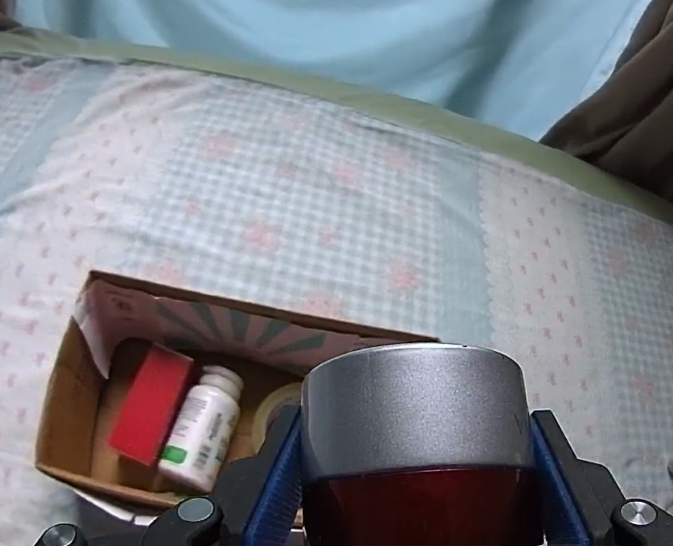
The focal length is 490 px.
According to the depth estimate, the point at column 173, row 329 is 42.3 cm from the camera.
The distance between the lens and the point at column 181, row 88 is 66.2 cm.
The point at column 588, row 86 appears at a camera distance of 87.9 cm.
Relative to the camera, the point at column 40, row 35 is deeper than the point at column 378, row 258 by 13.6 cm.
